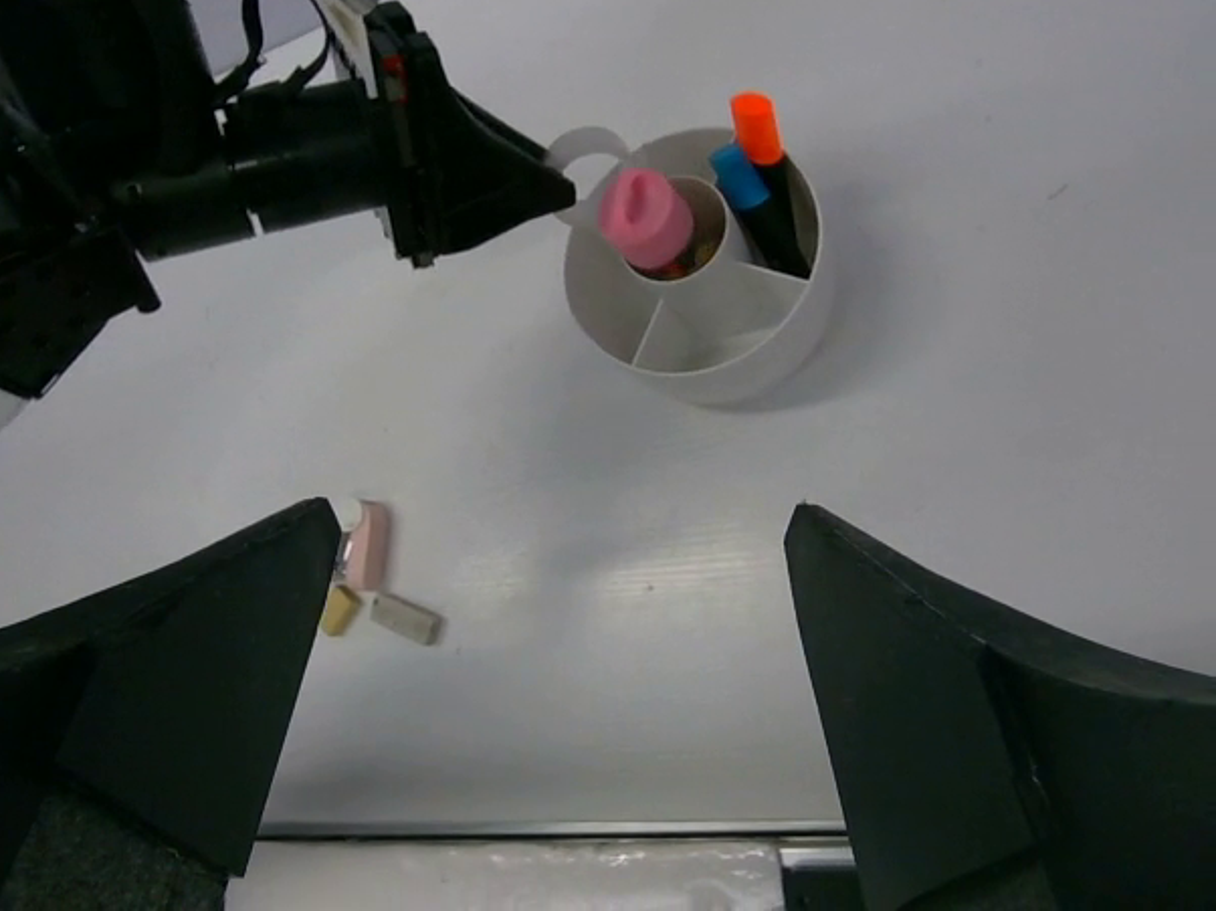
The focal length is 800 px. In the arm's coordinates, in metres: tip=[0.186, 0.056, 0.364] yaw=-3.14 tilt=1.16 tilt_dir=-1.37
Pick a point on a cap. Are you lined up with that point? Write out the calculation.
Cap: pixel (742, 184)
Spot straight below the gripper: (831, 590)
Gap right in the image ~ -0.017 m
Gap up in the image ~ 0.207 m
Image right, in the arm's axes = (cos(yaw), sin(yaw)) = (cos(-3.14), sin(-3.14)) = (-1.000, -0.002)
Image up, in the arm's axes = (-sin(yaw), cos(yaw)) = (0.002, -1.000)
Move = gap right * image right + gap up * image up = -0.017 * (-1.000, -0.002) + 0.207 * (0.002, -1.000) = (0.017, -0.207) m
Target = tip + move = (0.186, 0.056) + (0.017, -0.207) = (0.203, -0.151) m
Distance to move = sqrt(0.017**2 + (-0.207)**2) = 0.208 m
Lined up (within 0.02 m)? 0.208 >= 0.02, so no
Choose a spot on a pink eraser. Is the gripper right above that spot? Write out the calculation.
Pink eraser: pixel (643, 219)
Spot straight below the gripper: (831, 590)
Gap right in the image ~ -0.055 m
Gap up in the image ~ 0.171 m
Image right, in the arm's axes = (cos(yaw), sin(yaw)) = (cos(-3.14), sin(-3.14)) = (-1.000, -0.002)
Image up, in the arm's axes = (-sin(yaw), cos(yaw)) = (0.002, -1.000)
Move = gap right * image right + gap up * image up = -0.055 * (-1.000, -0.002) + 0.171 * (0.002, -1.000) = (0.055, -0.171) m
Target = tip + move = (0.186, 0.056) + (0.055, -0.171) = (0.241, -0.115) m
Distance to move = sqrt(0.055**2 + (-0.171)**2) = 0.180 m
Lined up (within 0.02 m)? 0.180 >= 0.02, so no
